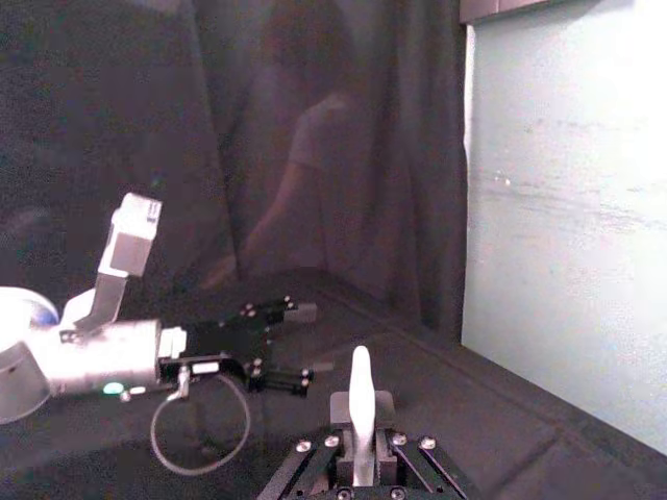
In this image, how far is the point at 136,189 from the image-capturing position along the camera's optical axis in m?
0.727

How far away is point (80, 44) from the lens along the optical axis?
2.073ft

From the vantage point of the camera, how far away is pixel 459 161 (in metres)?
0.852

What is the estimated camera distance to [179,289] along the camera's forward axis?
817 mm

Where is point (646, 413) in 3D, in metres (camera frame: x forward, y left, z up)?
(0.676, -0.521, -0.270)

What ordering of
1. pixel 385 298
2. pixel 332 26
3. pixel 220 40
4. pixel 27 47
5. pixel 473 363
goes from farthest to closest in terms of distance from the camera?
pixel 385 298, pixel 332 26, pixel 220 40, pixel 27 47, pixel 473 363

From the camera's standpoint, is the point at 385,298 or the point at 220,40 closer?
the point at 220,40

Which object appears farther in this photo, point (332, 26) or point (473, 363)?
point (332, 26)

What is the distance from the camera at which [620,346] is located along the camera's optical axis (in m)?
0.687

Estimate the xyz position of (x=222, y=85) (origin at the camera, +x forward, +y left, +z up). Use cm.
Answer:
(73.6, 19.9, 29.8)

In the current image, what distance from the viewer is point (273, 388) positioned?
0.360m

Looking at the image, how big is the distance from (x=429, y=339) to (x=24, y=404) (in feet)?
1.554

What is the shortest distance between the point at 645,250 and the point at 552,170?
0.643 ft

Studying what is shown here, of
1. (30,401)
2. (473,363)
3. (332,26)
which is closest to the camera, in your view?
(30,401)

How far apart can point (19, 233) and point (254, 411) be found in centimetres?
52.8

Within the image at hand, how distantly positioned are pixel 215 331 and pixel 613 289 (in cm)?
64.8

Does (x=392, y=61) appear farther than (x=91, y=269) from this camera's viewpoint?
Yes

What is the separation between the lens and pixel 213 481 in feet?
1.242

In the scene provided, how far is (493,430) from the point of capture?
1.381 feet

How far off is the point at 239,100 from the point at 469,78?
1.510 feet

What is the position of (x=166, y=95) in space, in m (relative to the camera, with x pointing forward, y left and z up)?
(0.699, 0.286, 0.267)

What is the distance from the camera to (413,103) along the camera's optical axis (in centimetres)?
83.4

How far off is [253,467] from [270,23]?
709 mm
